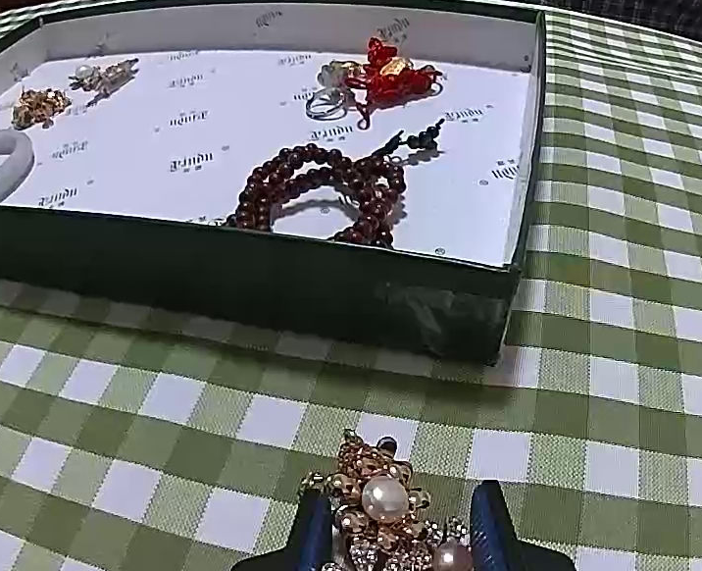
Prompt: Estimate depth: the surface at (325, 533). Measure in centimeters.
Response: 9.8 centimetres

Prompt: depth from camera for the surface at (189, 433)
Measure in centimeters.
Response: 14.7 centimetres

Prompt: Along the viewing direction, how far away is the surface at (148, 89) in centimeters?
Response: 29.9 centimetres

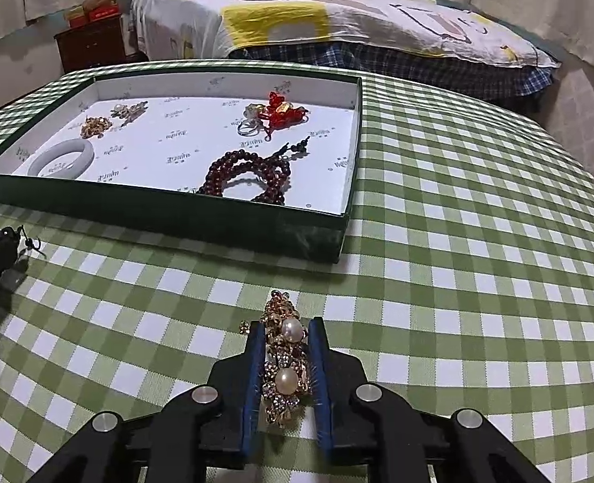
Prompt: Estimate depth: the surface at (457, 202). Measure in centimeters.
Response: 21.9 centimetres

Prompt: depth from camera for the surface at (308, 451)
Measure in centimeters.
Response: 11.0 centimetres

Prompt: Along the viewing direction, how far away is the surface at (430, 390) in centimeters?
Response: 12.7 centimetres

